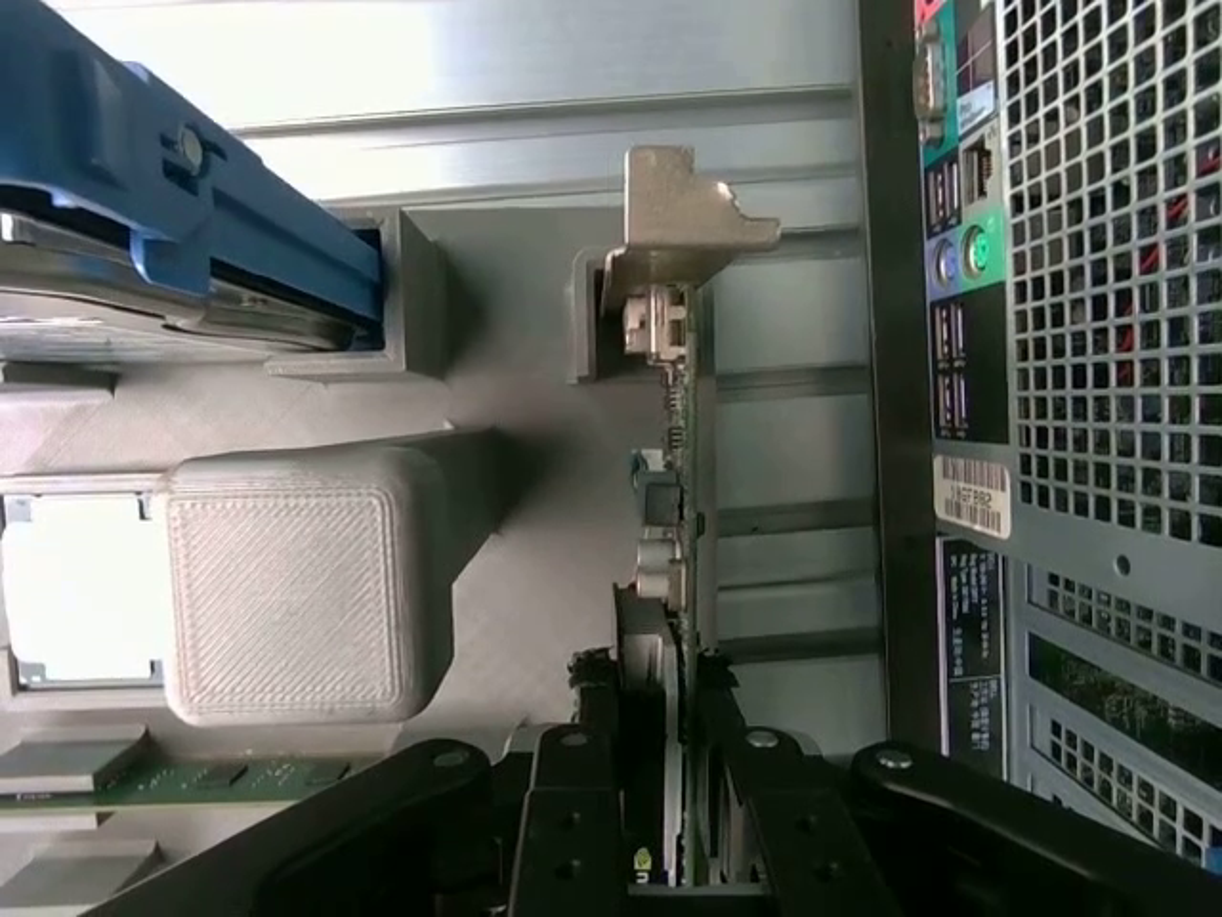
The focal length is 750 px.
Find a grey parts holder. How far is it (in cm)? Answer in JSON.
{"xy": [316, 558], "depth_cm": 7.6}
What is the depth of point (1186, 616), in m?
0.121
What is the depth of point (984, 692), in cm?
21.3
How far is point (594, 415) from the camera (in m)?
0.215
